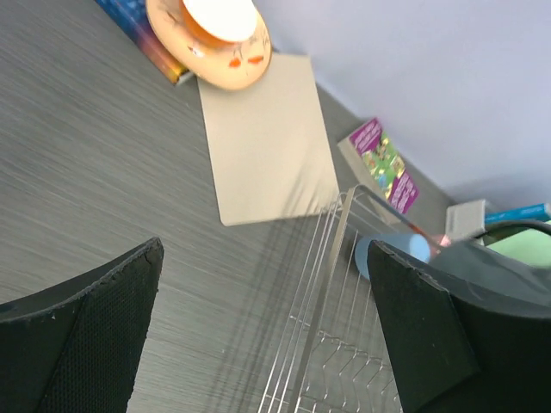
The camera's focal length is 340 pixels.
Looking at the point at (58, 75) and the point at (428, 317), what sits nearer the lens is the point at (428, 317).
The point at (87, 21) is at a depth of 17.8 inches.
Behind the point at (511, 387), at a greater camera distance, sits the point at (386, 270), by 2.4 inches.
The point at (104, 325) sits 3.8 inches from the camera.
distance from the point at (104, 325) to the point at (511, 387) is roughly 4.0 inches
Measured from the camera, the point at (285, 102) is 23.7 inches away.
